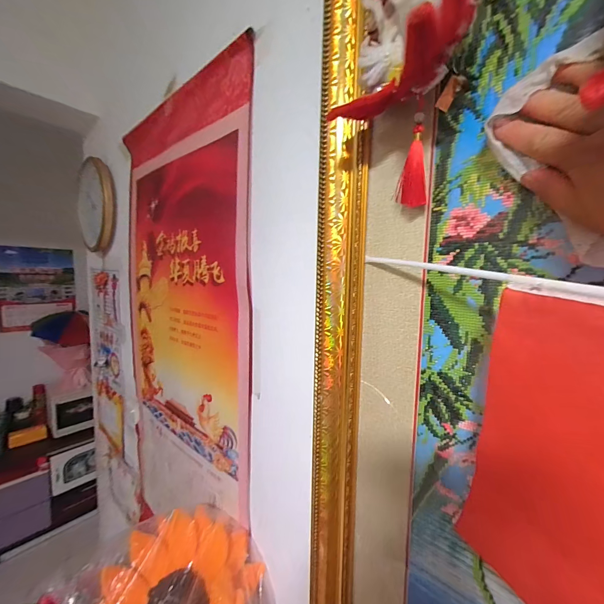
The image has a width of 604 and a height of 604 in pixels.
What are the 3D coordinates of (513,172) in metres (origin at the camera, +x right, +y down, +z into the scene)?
(0.168, -0.103, 0.235)

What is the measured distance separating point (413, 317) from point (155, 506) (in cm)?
83.2

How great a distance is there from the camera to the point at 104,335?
0.99 meters

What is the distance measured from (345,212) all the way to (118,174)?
2.589ft

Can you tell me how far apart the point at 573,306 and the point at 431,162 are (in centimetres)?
17.8

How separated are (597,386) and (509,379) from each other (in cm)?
4.8

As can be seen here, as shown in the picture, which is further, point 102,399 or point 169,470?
point 102,399

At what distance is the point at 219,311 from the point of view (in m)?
0.54

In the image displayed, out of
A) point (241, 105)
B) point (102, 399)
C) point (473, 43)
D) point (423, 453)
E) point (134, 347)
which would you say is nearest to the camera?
point (473, 43)

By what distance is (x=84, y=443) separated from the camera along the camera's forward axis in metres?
1.66

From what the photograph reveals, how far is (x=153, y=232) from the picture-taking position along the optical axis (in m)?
0.69

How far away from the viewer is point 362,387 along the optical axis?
351 mm

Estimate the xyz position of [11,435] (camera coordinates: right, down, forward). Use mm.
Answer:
(-1658, 764, 1684)

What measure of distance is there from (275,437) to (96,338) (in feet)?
2.83

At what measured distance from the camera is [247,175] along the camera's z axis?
0.46 metres

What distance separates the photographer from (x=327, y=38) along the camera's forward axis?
1.043 feet

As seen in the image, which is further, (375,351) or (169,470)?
(169,470)

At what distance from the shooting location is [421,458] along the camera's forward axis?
313mm

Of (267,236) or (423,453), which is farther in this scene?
(267,236)

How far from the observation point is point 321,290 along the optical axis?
35.7cm

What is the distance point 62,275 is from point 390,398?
2382 millimetres

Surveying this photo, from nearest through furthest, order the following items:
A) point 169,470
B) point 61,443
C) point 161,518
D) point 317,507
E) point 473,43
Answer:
point 473,43 → point 317,507 → point 161,518 → point 169,470 → point 61,443

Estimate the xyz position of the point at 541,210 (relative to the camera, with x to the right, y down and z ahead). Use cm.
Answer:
(19.1, -7.3, 23.6)
